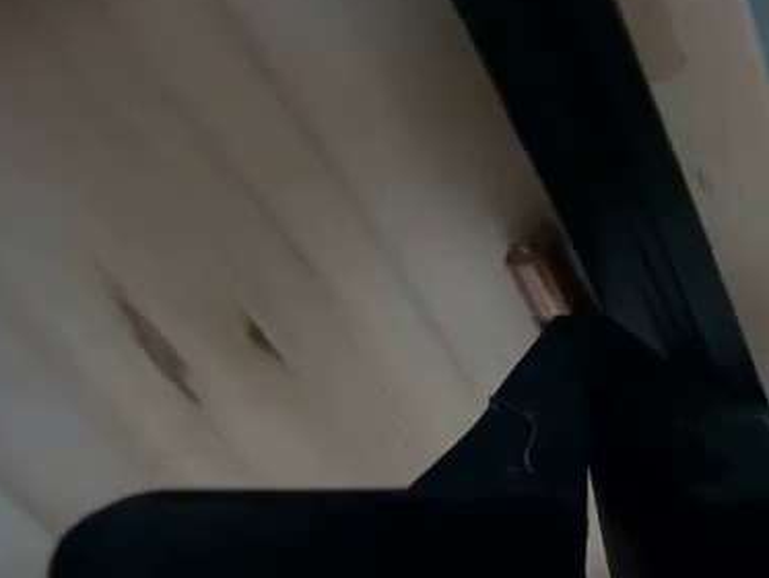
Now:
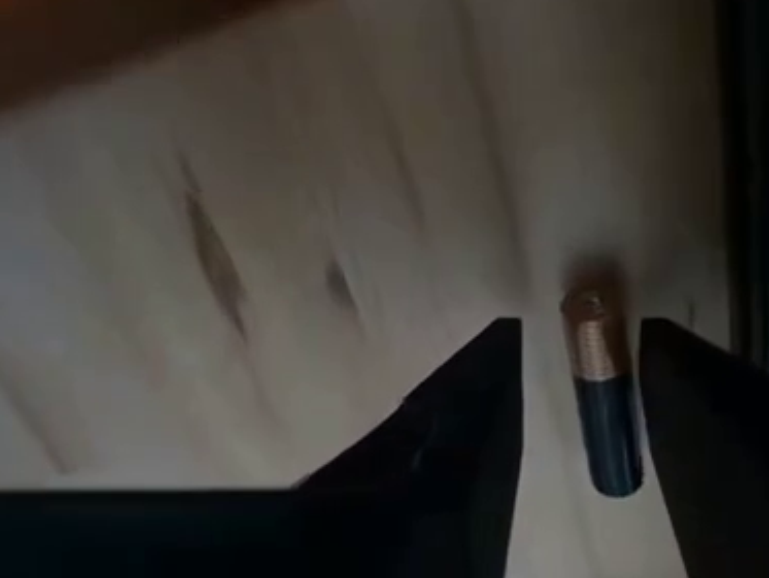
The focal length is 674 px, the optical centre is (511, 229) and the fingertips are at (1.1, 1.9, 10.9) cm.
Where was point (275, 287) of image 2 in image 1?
[209, 353]
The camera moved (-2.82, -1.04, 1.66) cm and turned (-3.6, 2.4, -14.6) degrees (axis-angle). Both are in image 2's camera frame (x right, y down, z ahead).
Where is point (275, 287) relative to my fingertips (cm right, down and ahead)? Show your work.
Same point in image 1: (209, 353)
Lens distortion: small
Without the rotation = (209, 353) rotated by (3.6, -2.4, 14.6) degrees = (160, 228)
Parallax in x = 160 - 275 = -115 px
Pixels from centre = 160 - 511 = -351 px
Depth = (focal length * move right - pixels from centre * move ahead) / parallax = (674 * (-2.82) - (-351) * 1.66) / (-115) = (-1900.68 - (-582.66)) / (-115) = -1318.02 / (-115) = 11.5 cm
Right of the camera = (x - centre x) * depth / focal length = (275 - 511) * 11.5 / 674 = -4.0 cm
Down from the camera = (y - centre y) * depth / focal length = (287 - 229) * 11.5 / 674 = 1.0 cm
From the fingertips = (right, down, depth) - fingertips = (-4.0, 1.0, 11.5) - (1.1, 1.9, 10.9) = (-5.1, -0.9, 0.6) cm
Between the fingers? no
